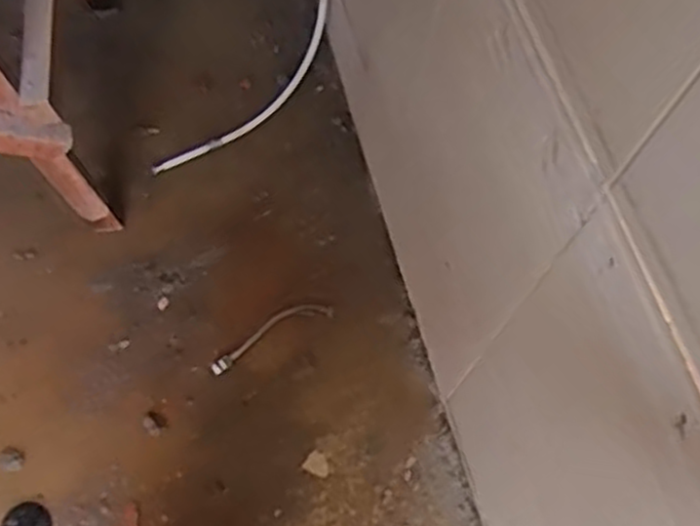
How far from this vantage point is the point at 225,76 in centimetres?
154.0

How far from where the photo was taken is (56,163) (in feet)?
3.847

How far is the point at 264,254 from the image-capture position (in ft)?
4.652

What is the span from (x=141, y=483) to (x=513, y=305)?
0.724 meters

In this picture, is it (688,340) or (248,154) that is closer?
(688,340)

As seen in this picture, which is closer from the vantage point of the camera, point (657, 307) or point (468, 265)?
point (657, 307)

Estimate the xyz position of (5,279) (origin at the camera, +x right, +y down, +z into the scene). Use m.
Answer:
(-0.627, 0.030, 1.349)

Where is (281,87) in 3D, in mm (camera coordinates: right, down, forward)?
(-141, -358, 1507)

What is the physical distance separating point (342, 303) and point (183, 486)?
0.410 metres

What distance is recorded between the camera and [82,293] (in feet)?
4.461

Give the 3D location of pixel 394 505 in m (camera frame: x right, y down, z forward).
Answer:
(0.070, 0.394, 1.285)

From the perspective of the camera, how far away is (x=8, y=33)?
1.525 meters

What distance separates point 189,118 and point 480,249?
793 millimetres

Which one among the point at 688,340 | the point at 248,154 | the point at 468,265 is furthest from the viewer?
the point at 248,154

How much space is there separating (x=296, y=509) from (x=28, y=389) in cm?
49.7

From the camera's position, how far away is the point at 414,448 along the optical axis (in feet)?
4.317

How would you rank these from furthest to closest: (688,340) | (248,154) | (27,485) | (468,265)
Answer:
(248,154) > (27,485) > (468,265) > (688,340)

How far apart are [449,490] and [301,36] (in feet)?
3.087

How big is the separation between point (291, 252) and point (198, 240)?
18.0cm

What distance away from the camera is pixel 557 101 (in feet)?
2.063

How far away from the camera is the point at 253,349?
1.354m

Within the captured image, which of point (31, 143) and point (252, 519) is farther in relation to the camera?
point (252, 519)

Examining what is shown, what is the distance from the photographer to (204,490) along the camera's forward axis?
4.108 feet
